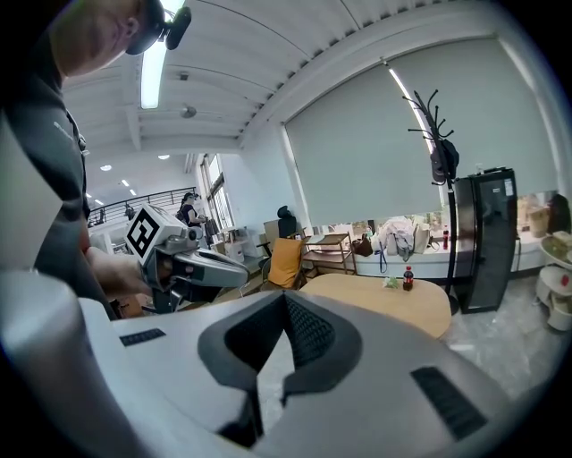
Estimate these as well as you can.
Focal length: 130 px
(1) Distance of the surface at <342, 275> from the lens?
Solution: 1.08 meters
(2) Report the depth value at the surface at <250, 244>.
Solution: 2.97 meters
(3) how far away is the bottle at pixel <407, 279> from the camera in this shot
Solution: 0.62 meters
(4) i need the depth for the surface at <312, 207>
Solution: 2.11 meters
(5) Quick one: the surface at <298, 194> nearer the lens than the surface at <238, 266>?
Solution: No
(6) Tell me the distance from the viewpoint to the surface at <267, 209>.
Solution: 2.56 meters
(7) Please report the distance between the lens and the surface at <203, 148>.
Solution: 2.08 meters
